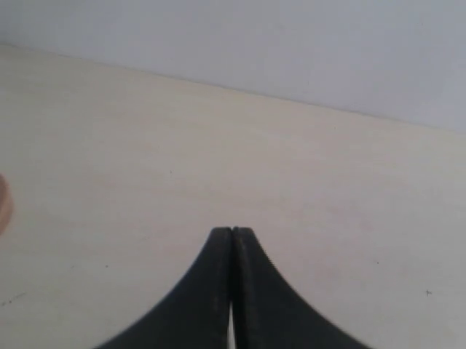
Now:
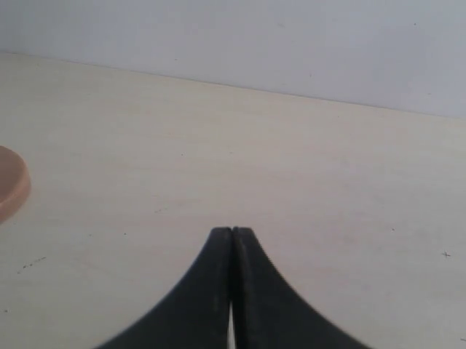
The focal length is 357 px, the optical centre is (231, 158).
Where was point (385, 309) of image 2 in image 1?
out of view
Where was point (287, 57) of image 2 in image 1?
[284, 65]
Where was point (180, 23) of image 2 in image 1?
[176, 26]
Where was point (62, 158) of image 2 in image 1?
[47, 177]
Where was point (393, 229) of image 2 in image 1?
[378, 262]
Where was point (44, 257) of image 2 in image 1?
[23, 293]
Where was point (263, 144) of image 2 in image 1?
[254, 162]
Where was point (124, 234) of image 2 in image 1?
[106, 267]
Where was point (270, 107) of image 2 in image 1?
[264, 119]
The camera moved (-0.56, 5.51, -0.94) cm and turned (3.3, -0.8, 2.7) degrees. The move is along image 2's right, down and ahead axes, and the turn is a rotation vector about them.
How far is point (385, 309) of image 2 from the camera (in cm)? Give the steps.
In image 1: out of view, so can't triangulate
Depth by eye ≈ 32.6 cm
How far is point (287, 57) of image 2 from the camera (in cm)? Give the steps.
In image 1: (284, 65)
Lens distortion: small
With the camera's turn undone = (284, 65) rotated by (-3.3, 0.8, -2.7) degrees = (284, 84)
Parallax in y = 84 − 57 = 27 px
Pixels from centre = 84 − 158 = -74 px
Depth = (focal length × move down − pixels from centre × move ahead) / parallax = (357 × 5.51 − (-74) × (-0.94)) / 27 = (1967.07 − 69.56) / 27 = 1897.51 / 27 = 70.3 cm
